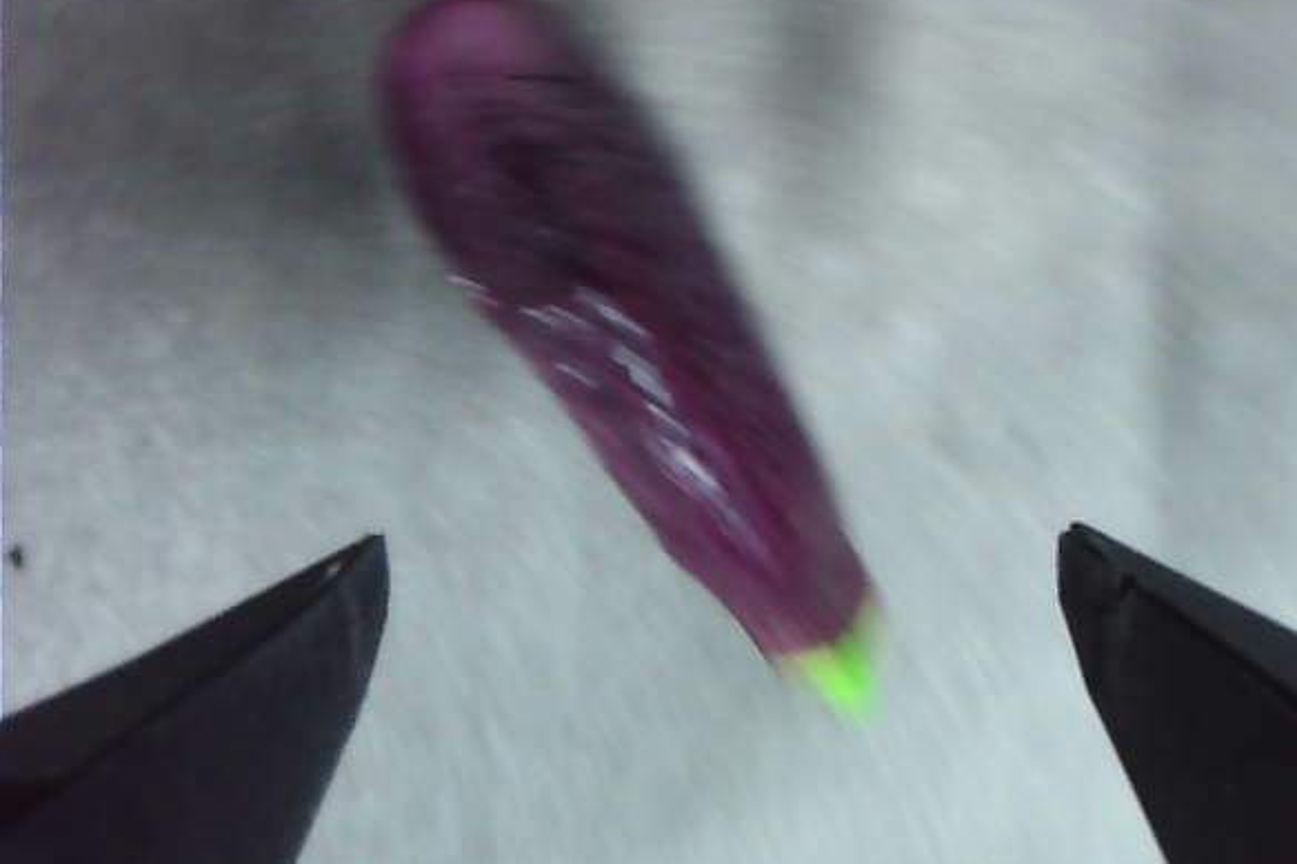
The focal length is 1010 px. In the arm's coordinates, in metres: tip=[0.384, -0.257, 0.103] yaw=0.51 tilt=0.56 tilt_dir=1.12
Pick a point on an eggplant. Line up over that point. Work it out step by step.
Eggplant: at (631, 347)
Spot straight below the gripper: (538, 472)
Gap right in the picture: about 0.007 m
Gap up in the picture: about 0.026 m
Picture right, in the arm's axes = (cos(yaw), sin(yaw)) = (cos(0.51), sin(0.51)) = (0.873, 0.488)
Picture up, in the arm's axes = (-sin(yaw), cos(yaw)) = (-0.488, 0.873)
Move = gap right * picture right + gap up * picture up = 0.007 * (0.873, 0.488) + 0.026 * (-0.488, 0.873) = (-0.007, 0.026) m
Target = tip + move = (0.384, -0.257) + (-0.007, 0.026) = (0.377, -0.231) m
Length of the move = sqrt((-0.007)^2 + 0.026^2) = 0.027 m
Lined up before the move (within 0.02 m)? 0.027 >= 0.02, so no
